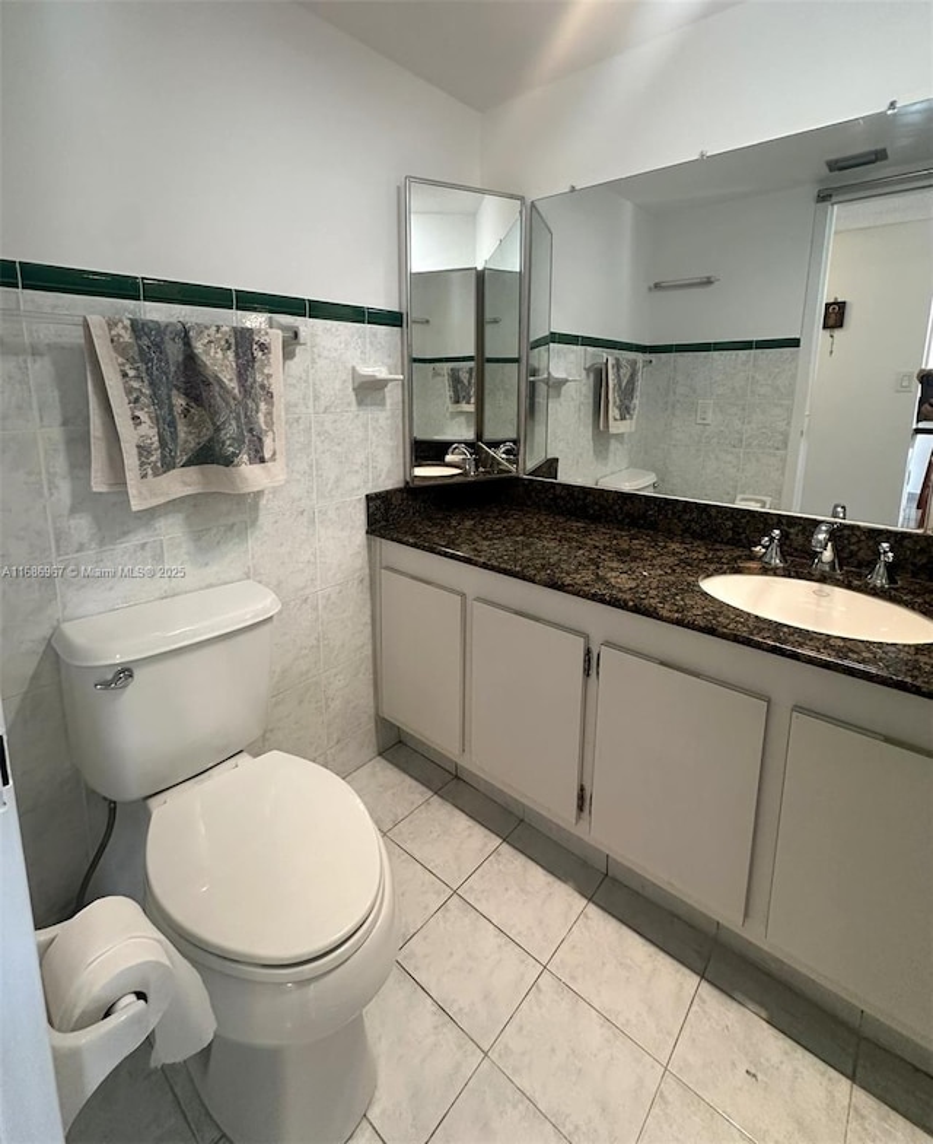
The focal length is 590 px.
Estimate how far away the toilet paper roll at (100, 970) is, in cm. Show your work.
Edges: (44, 991), (165, 940)
Physical size: about 12.3 cm
Apparent size = sqrt((165 - 44)^2 + (991 - 940)^2) = 131 px
Distance = focal length * physical size / apparent size = 590 * 12.3 / 131 = 55.4 cm
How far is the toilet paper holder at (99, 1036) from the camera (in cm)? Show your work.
Edges: (37, 931), (66, 1134)
Physical size: about 17.7 cm
Apparent size = sqrt((66 - 37)^2 + (1134 - 931)^2) = 205 px
Distance = focal length * physical size / apparent size = 590 * 17.7 / 205 = 50.9 cm
